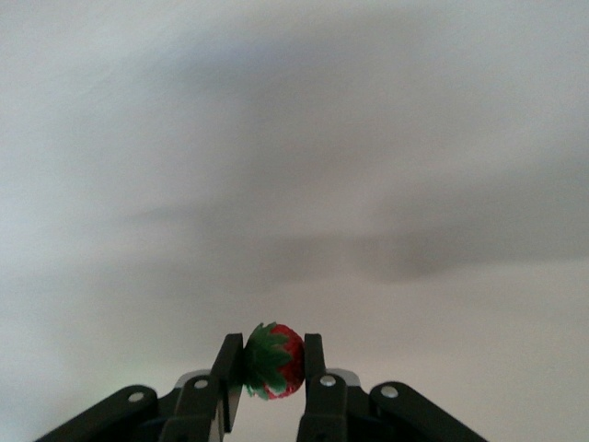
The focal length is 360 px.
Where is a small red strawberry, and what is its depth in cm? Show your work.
Position in the image: (274, 349)
Edges: (272, 322), (275, 398)
Size in pixels = sqrt((275 - 272)^2 + (398 - 322)^2) = 76 px
Real size: about 3.0 cm
Depth = focal length * real size / size in pixels = 360 * 3.0 / 76 = 14.2 cm
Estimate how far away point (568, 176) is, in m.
0.172
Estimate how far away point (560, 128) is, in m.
0.162
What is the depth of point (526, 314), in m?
0.220
